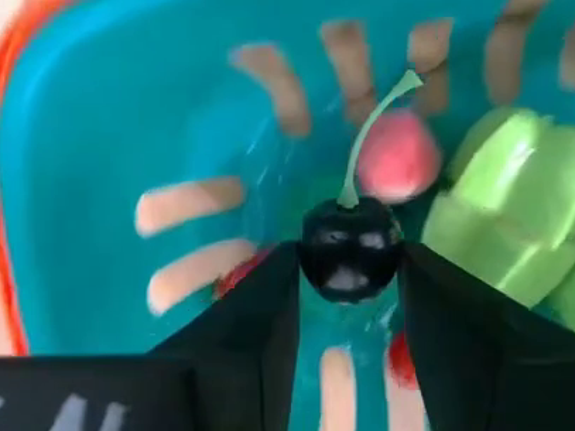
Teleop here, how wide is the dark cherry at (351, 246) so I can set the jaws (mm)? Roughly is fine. 23 millimetres.
